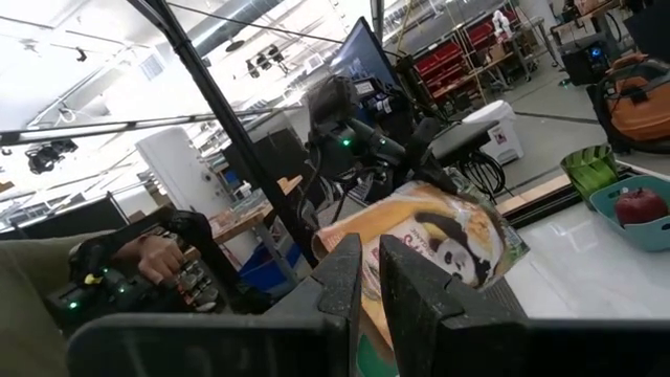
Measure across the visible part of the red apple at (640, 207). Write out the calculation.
Physical size ≈ 5.1 cm
Edges: (636, 190), (645, 222)
Apparent size = √((645 - 636)² + (222 - 190)²) = 33 px
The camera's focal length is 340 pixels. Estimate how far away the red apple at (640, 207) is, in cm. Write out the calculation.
Distance = focal length · physical size / apparent size = 340 · 5.1 / 33 = 52.5 cm
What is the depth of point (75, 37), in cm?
348.7
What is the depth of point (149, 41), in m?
4.137
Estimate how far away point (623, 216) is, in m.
0.552
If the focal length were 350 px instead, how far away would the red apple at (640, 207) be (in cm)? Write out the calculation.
Distance = focal length · physical size / apparent size = 350 · 5.1 / 33 = 54.1 cm
